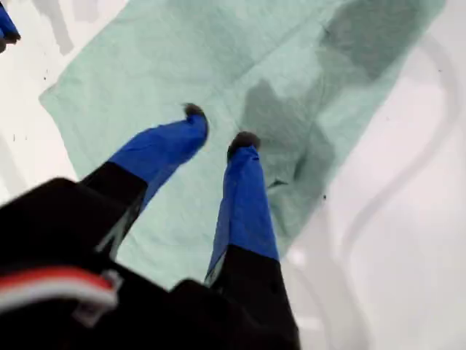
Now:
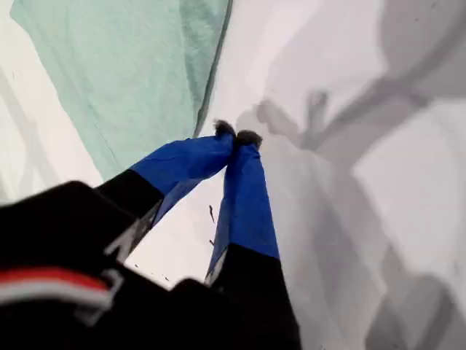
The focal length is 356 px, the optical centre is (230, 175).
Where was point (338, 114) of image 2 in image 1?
[361, 337]
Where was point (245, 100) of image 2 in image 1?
[305, 301]
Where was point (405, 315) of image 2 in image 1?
out of view
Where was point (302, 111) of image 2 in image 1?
[341, 326]
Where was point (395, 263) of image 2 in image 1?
out of view
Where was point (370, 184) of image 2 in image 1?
out of view
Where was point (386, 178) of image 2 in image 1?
out of view
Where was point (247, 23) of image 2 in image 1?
[320, 266]
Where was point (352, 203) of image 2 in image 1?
out of view
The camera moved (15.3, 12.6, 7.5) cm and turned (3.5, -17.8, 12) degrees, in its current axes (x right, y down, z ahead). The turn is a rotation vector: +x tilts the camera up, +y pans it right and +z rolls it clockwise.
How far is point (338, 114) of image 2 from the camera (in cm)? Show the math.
Same point in image 1: (361, 337)
Lens distortion: small
Without the rotation = (361, 337) rotated by (-3.5, 17.8, -12) degrees = (560, 350)
Parallax in y = 350 - 114 = 236 px
Pixels from centre = 350 - 175 = 175 px
Depth = (focal length * move down - pixels from centre * move ahead) / parallax = (356 * 12.6 - 175 * 7.5) / 236 = (4485.6 - 1312.5) / 236 = 3173.1 / 236 = 13.4 cm
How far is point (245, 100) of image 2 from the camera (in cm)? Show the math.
Same point in image 1: (305, 301)
Lens distortion: small
Without the rotation = (305, 301) rotated by (-3.5, 17.8, -12) degrees = (469, 312)
Parallax in x = 469 - 245 = 224 px
Pixels from centre = 469 - 230 = 239 px
Depth = (focal length * move right - pixels from centre * move ahead) / parallax = (356 * 15.3 - 239 * 7.5) / 224 = (5446.8 - 1792.5) / 224 = 3654.3 / 224 = 16.3 cm
